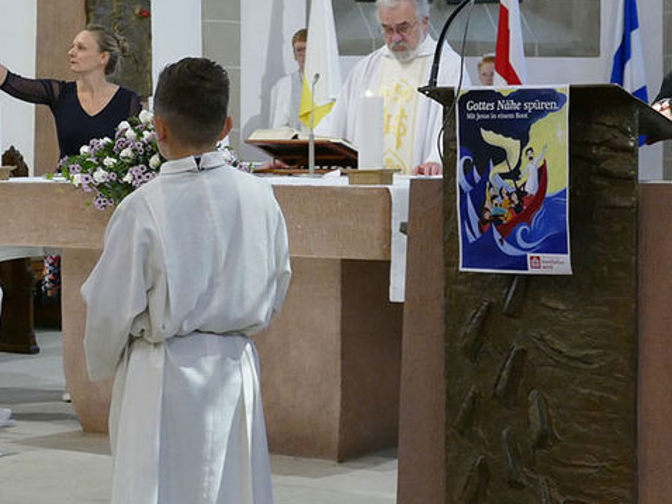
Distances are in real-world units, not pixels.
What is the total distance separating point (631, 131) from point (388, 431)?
3.05m

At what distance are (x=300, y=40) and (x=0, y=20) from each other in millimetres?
2137

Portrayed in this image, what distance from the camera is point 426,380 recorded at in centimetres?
409

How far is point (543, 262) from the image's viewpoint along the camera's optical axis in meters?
3.81

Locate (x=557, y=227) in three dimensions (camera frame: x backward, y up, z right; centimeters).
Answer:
(-379, 5, 47)

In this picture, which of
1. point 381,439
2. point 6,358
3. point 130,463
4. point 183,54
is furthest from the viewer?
point 183,54

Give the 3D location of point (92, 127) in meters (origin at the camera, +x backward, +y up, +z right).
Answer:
(-7.08, 0.50, -0.98)

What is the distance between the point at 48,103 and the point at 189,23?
15.3ft

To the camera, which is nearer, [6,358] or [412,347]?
[412,347]

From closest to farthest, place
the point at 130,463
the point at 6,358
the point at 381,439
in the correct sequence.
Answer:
1. the point at 130,463
2. the point at 381,439
3. the point at 6,358

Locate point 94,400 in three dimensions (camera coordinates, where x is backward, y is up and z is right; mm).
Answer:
(-6885, -579, -940)

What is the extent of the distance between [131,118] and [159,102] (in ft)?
8.74

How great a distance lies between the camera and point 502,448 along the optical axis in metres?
3.93

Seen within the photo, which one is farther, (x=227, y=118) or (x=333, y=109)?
(x=333, y=109)

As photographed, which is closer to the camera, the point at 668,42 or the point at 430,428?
the point at 430,428

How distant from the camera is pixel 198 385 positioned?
385cm

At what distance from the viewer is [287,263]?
13.3ft

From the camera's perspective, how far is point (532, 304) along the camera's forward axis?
390 centimetres

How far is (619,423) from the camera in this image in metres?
3.79

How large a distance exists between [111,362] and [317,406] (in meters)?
2.55

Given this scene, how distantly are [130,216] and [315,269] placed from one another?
2.59 meters

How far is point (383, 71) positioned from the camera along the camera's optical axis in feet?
25.5

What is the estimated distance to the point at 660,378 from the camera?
3778mm
